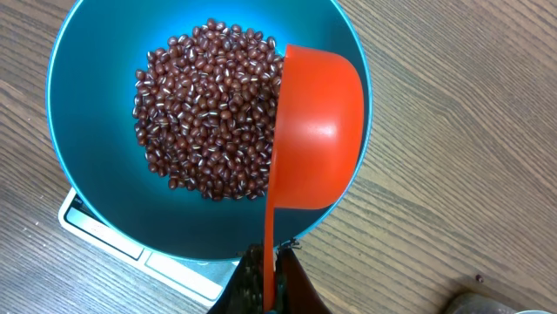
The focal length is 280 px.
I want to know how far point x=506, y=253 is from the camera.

282 mm.

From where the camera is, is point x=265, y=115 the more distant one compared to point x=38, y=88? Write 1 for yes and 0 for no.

0

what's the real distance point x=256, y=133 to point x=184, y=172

57 mm.

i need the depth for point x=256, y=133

192 mm.

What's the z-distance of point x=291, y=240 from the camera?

153 mm.

